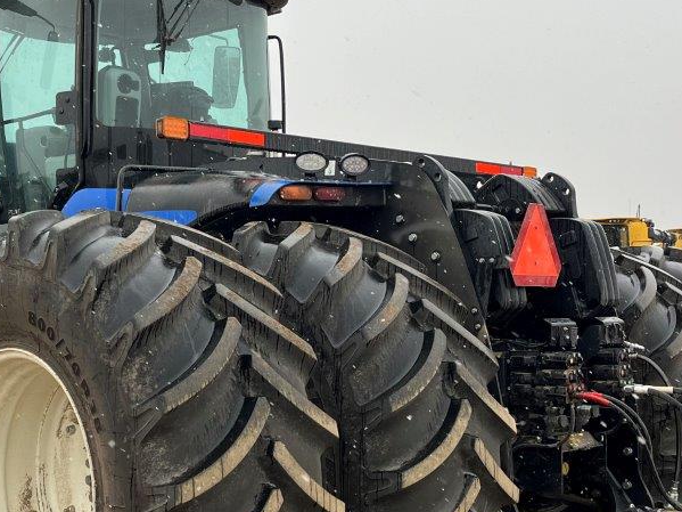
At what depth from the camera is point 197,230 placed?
3.06 metres

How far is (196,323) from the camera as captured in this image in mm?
2556

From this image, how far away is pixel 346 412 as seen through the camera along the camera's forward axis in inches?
108

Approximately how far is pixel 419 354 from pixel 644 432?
3.52 ft

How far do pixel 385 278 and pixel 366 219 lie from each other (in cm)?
69

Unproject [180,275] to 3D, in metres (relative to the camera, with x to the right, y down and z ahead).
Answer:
(-0.42, 0.05, 2.63)

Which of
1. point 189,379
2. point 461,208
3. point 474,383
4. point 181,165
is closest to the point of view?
point 189,379

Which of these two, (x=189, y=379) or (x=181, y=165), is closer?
(x=189, y=379)

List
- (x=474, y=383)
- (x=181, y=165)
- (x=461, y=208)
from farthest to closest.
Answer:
1. (x=181, y=165)
2. (x=461, y=208)
3. (x=474, y=383)

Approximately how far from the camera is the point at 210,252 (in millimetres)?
2764

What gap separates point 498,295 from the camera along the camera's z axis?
3.38 m

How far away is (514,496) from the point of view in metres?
2.94

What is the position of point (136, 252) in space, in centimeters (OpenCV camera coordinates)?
(-55, -1, 266)

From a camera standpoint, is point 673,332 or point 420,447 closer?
point 420,447

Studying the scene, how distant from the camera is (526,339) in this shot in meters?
3.64

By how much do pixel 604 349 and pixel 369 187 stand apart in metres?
0.98

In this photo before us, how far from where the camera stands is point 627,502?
3.53 metres

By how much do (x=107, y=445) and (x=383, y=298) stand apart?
897 mm

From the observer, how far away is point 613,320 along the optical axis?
357 centimetres

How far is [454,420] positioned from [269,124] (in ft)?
9.09

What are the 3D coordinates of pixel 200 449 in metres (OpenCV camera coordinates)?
(-0.34, 0.47, 2.42)

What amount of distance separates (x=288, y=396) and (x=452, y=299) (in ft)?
2.60

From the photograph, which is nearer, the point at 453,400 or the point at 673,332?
the point at 453,400
